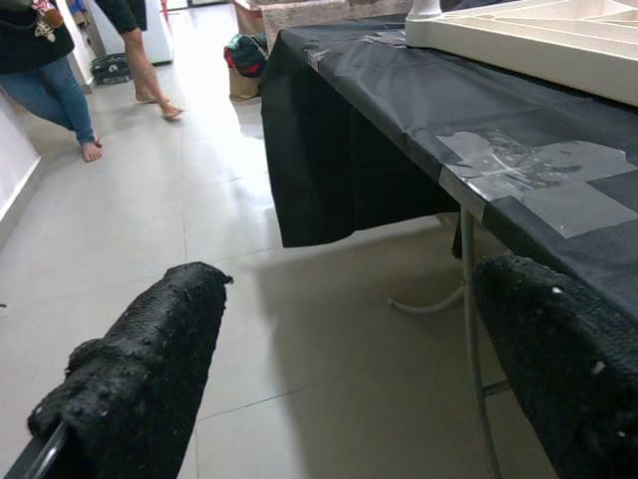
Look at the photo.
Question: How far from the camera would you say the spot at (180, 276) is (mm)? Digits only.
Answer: 85

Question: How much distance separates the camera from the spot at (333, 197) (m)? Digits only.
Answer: 0.989

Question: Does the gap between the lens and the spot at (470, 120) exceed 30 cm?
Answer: Yes.

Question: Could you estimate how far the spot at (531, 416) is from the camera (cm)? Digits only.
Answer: 7.9

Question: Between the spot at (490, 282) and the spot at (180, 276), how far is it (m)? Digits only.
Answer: 0.069

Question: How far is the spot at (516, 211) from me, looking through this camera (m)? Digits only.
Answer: 0.250

